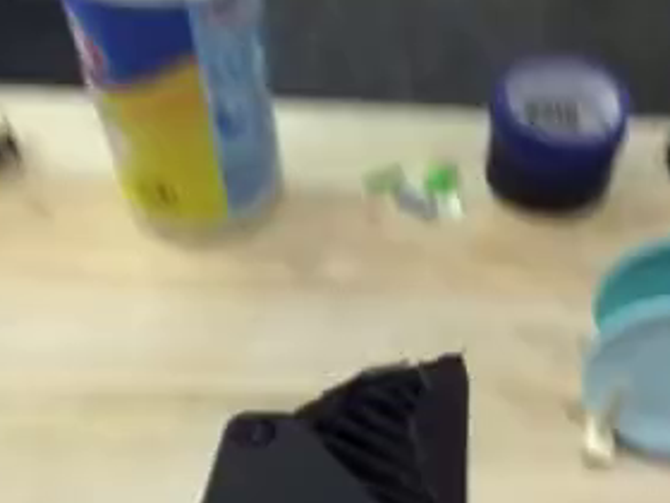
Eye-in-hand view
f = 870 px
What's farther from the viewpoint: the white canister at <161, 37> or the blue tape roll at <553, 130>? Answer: The blue tape roll.
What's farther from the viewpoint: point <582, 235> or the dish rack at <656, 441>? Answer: Point <582, 235>.
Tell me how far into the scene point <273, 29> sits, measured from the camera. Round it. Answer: 90 inches.
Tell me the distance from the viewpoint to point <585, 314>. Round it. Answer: 22 inches.
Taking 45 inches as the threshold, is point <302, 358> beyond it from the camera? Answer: No.
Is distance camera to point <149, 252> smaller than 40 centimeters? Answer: No.
